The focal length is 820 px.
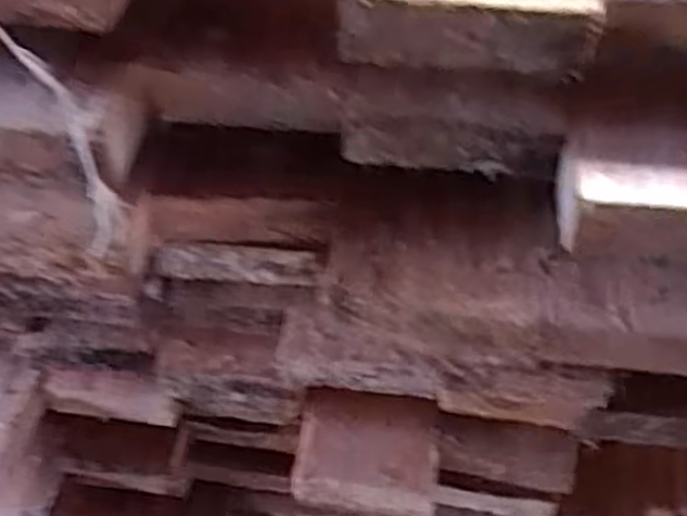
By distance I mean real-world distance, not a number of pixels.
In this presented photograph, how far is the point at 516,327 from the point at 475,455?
0.16 meters

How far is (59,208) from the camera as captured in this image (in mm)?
248

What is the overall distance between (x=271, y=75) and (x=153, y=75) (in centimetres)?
3.4

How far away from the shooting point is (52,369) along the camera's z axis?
373 millimetres

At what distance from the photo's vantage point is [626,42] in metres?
0.20

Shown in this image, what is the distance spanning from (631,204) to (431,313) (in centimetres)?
6.0

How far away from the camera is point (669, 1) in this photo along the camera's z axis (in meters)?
0.19

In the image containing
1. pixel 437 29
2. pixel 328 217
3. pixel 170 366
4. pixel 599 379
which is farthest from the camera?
pixel 170 366

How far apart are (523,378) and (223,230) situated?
4.95 inches

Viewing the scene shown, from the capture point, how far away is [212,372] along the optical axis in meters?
0.35

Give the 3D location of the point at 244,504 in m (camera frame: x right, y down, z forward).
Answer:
(-0.056, 0.139, 0.466)

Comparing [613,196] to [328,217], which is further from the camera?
[328,217]

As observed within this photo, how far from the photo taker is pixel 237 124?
0.24 metres

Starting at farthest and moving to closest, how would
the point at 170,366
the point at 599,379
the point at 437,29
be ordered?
the point at 170,366 → the point at 599,379 → the point at 437,29

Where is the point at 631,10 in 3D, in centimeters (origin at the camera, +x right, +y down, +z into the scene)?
(7.0, -6.0, 19.5)

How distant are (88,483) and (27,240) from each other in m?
0.25

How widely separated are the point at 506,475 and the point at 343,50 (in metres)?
0.24

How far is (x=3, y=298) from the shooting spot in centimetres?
33.2

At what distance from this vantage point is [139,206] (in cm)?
25.5

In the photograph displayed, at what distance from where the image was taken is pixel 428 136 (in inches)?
8.84

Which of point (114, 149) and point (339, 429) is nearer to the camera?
point (114, 149)

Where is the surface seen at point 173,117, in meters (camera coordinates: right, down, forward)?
(-0.050, -0.042, 0.242)
